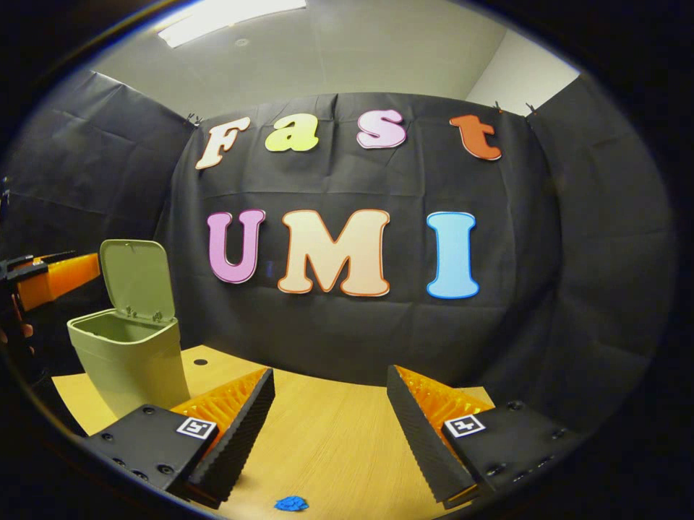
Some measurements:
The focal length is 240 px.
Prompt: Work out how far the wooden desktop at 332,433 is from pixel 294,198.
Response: Around 32.1 inches.

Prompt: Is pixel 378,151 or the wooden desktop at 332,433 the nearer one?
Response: The wooden desktop at 332,433.

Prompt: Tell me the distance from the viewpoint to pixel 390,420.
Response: Around 18.6 inches.

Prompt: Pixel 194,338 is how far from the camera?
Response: Around 32.3 inches.

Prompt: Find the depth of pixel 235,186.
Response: Around 33.5 inches.

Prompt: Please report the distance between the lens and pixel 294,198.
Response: Around 31.5 inches.

